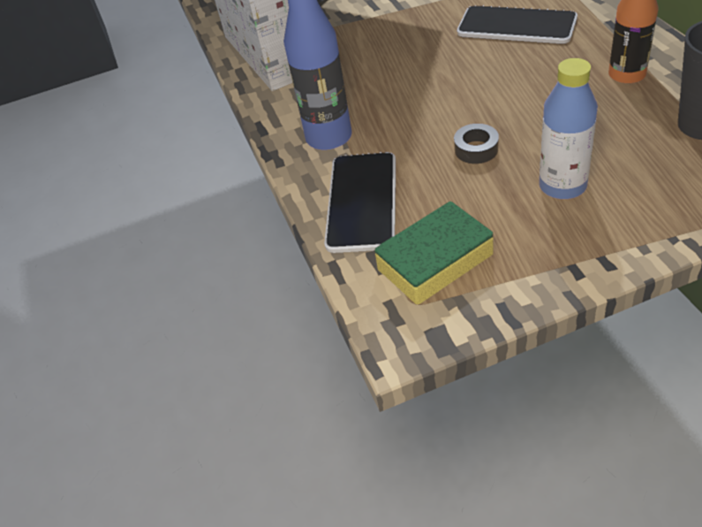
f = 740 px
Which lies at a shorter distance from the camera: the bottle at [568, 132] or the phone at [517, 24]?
The bottle.

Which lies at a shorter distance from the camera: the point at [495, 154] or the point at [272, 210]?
The point at [495, 154].

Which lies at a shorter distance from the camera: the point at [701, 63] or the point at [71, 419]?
The point at [701, 63].

